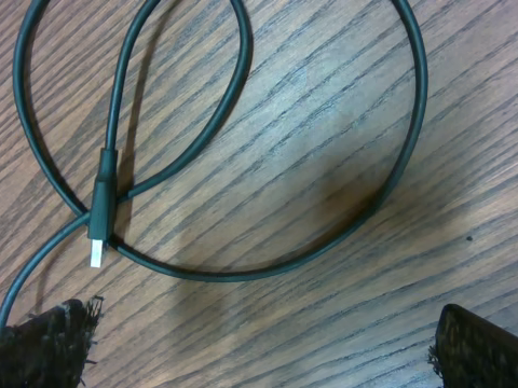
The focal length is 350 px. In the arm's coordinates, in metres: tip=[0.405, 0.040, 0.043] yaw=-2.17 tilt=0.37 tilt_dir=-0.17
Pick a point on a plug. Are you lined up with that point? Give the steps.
Plug: at (103, 211)
Where the gripper would land: (288, 266)
Gap right in the picture ≈ -0.078 m
Gap up in the picture ≈ 0.022 m
Picture right, in the arm's axes = (cos(yaw), sin(yaw)) = (cos(-2.17), sin(-2.17)) = (-0.564, -0.826)
Picture up, in the arm's axes = (-sin(yaw), cos(yaw)) = (0.826, -0.564)
Move = gap right × picture right + gap up × picture up = -0.078 × (-0.564, -0.826) + 0.022 × (0.826, -0.564) = (0.062, 0.052) m
New position = tip + move = (0.405, 0.040) + (0.062, 0.052) = (0.467, 0.092) m
Distance to move = √(0.062² + 0.052²) = 0.081 m
Lined up (within 0.02 m)? 0.081 ≥ 0.02, so no
